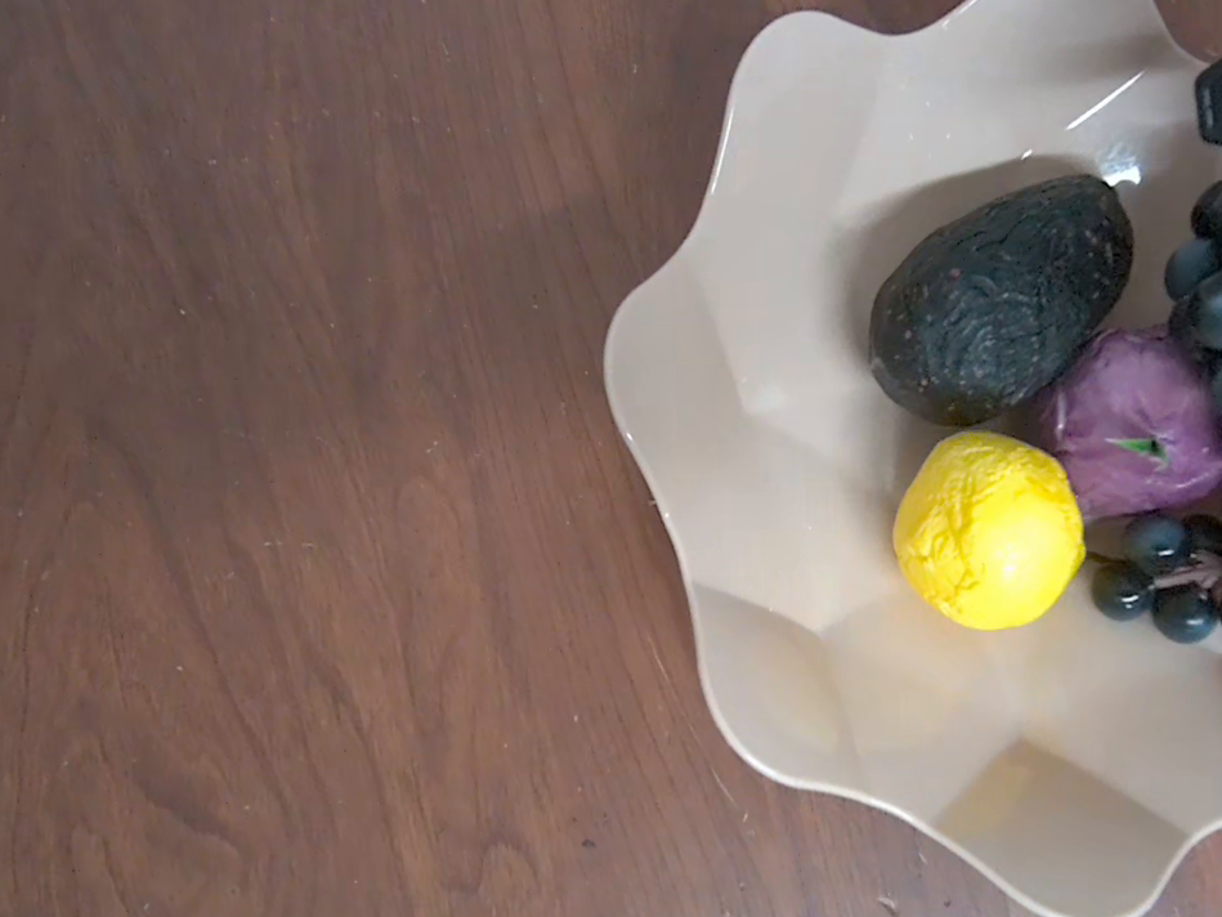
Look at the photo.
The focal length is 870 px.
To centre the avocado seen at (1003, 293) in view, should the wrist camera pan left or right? right
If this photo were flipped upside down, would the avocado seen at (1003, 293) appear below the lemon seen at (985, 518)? yes
